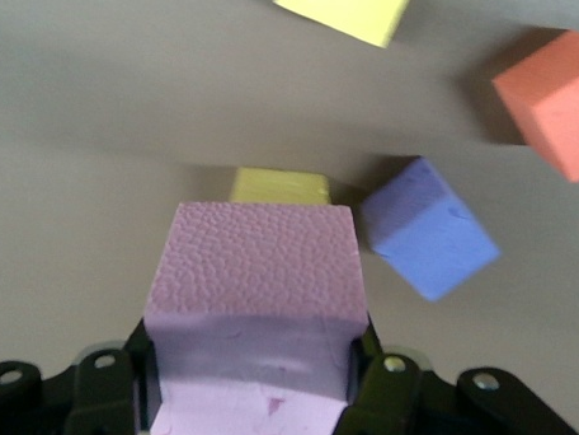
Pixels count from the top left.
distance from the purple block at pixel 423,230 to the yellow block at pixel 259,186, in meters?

approx. 0.11 m

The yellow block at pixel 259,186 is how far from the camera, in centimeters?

approx. 34 cm

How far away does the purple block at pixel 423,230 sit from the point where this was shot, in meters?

approx. 0.32 m

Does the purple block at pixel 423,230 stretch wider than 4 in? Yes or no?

no

